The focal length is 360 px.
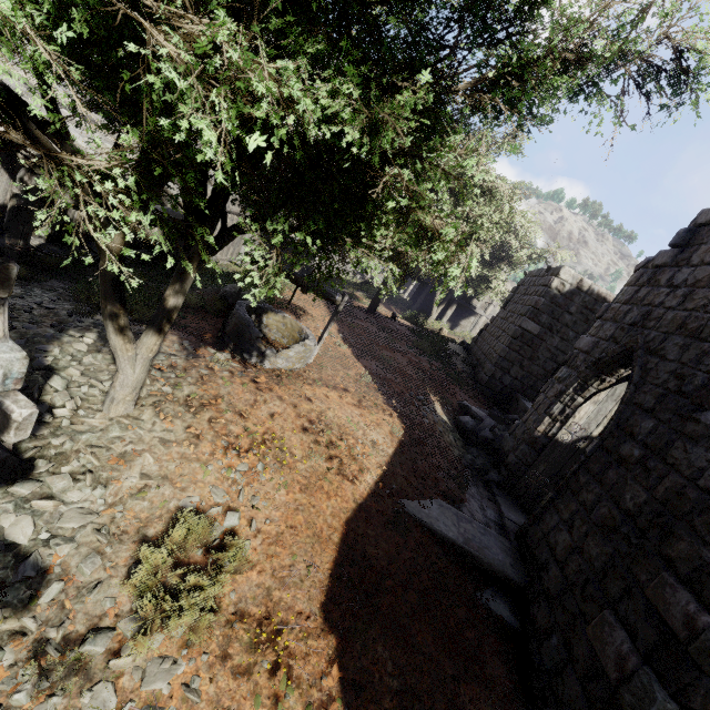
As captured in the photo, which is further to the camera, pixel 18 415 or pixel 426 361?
pixel 426 361

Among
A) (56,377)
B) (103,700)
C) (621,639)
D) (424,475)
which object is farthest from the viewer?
(424,475)

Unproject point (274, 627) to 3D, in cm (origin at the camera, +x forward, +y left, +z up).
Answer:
(351, 79, -269)

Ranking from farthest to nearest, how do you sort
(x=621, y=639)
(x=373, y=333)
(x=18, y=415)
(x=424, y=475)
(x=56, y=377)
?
(x=373, y=333)
(x=424, y=475)
(x=56, y=377)
(x=621, y=639)
(x=18, y=415)

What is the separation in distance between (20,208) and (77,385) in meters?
5.39

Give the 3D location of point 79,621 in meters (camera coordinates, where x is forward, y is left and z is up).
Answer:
(2.95, 2.29, -2.22)

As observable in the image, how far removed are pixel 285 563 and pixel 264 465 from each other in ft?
4.29

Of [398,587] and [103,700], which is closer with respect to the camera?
[103,700]

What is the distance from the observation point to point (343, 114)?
2016 mm

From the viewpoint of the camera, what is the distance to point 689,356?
511 centimetres

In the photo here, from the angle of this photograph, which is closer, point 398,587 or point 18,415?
point 18,415

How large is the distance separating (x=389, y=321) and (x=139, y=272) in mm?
9603

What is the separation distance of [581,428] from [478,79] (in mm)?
6692

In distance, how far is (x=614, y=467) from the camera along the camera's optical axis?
526cm

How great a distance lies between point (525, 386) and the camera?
43.6 feet

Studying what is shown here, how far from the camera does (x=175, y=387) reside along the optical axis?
5051 millimetres

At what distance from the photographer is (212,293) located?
396 inches

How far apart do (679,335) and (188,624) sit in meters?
7.42

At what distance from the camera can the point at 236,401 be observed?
5.44 metres

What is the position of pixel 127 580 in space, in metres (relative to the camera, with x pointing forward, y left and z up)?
(3.30, 2.12, -2.10)

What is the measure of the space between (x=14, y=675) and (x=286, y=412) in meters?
3.82

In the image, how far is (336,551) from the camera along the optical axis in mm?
4461

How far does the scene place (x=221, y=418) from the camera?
4.95 metres
